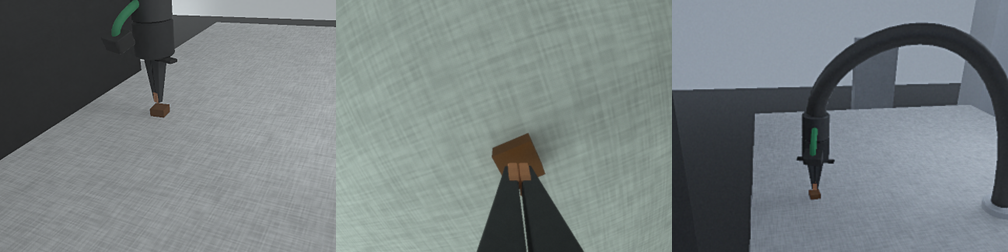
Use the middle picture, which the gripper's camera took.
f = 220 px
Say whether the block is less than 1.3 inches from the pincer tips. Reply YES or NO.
YES
